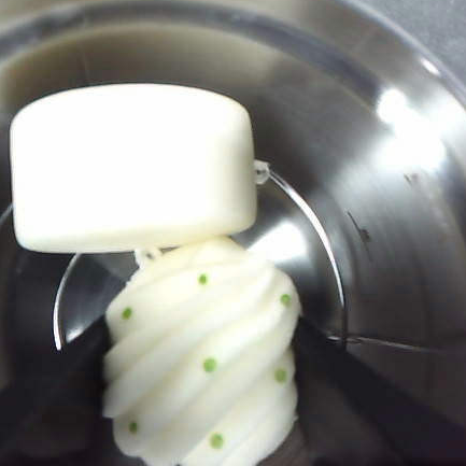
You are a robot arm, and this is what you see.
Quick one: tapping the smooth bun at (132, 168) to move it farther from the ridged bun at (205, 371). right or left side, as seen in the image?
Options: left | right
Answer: right
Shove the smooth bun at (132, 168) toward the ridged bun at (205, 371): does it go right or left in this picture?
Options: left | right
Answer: right
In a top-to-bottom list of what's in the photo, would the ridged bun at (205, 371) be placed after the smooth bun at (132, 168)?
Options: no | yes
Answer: yes
